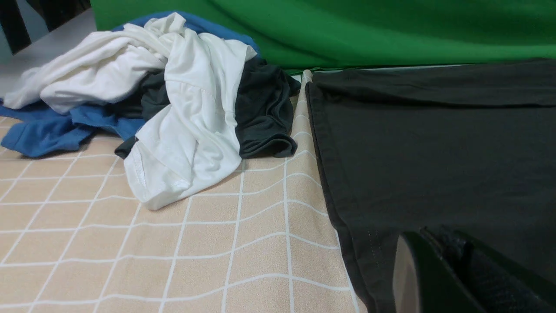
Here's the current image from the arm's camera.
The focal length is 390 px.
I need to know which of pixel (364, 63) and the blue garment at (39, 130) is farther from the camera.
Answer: pixel (364, 63)
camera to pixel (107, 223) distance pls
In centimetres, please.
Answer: 34.9
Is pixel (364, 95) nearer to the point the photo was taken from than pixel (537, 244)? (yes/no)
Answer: no
